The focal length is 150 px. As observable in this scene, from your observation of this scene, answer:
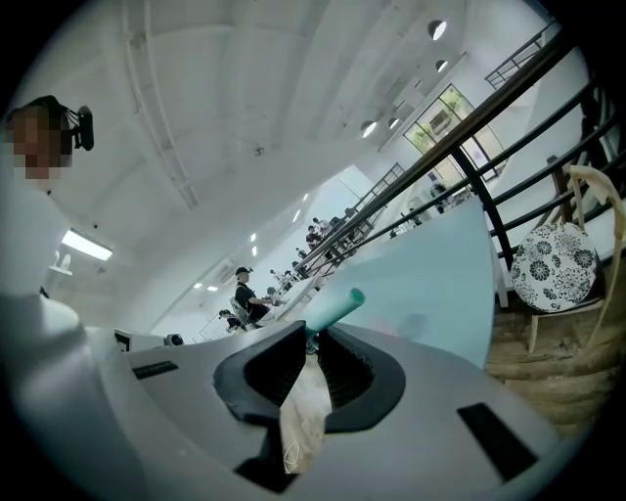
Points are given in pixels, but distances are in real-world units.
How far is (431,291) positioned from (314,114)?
458.6cm

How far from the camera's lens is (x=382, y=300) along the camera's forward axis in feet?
1.801

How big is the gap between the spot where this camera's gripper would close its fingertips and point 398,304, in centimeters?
49.3

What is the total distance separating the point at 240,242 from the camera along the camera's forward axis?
318.3 centimetres

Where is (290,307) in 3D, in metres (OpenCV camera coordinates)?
(-0.271, 0.764, 1.853)

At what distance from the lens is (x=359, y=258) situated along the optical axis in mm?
1222

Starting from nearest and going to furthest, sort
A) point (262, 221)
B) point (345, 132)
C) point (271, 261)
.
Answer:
1. point (262, 221)
2. point (345, 132)
3. point (271, 261)

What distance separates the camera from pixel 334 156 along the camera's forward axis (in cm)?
457.4

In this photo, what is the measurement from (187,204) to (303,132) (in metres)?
3.442

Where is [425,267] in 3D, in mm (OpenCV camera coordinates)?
(435, 68, 476)

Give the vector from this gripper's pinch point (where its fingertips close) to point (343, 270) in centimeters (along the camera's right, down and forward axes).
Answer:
(29.8, 13.5, 119.9)

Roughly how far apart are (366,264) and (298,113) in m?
3.877

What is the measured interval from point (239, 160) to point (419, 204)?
7.971 meters

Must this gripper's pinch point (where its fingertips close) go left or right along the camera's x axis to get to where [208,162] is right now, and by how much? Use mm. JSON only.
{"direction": "left", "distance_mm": 1951}

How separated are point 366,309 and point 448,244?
427 mm

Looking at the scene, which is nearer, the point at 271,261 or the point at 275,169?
the point at 275,169

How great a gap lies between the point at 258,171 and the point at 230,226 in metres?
1.532

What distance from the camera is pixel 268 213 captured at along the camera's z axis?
355.9 centimetres

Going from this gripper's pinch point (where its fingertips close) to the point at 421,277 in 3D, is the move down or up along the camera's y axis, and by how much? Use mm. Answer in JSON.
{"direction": "down", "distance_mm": 49}

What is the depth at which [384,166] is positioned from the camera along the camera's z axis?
5717 mm

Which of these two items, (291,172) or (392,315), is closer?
(392,315)

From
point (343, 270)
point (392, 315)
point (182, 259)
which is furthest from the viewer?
point (182, 259)

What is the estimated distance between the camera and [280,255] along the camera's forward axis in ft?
21.356

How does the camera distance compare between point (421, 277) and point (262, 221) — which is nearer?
point (421, 277)

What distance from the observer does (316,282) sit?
2.122 metres

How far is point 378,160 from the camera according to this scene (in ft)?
18.687

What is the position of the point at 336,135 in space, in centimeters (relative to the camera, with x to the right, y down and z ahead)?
(88.7, -400.1, 435.8)
